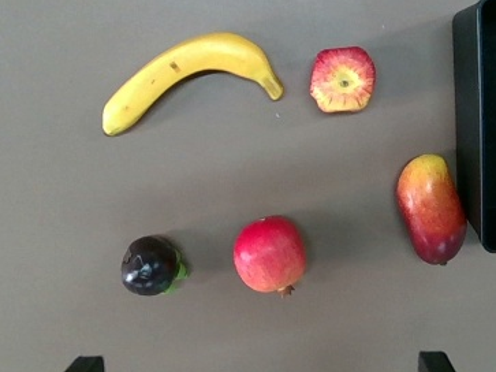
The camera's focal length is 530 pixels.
Q1. If the gripper's lateral error is its position minus the dark fruit seen at (153, 264)'s, with rightward positive in the camera view, is that error negative or positive?
A1. Positive.

Q2. Which side of the banana is its far side from the gripper, right or left, as the camera sees it?
A2. Left.

Q3. Because of the dark fruit seen at (153, 264), which side of the frame is the risky lane, left or right?
A3. Left.

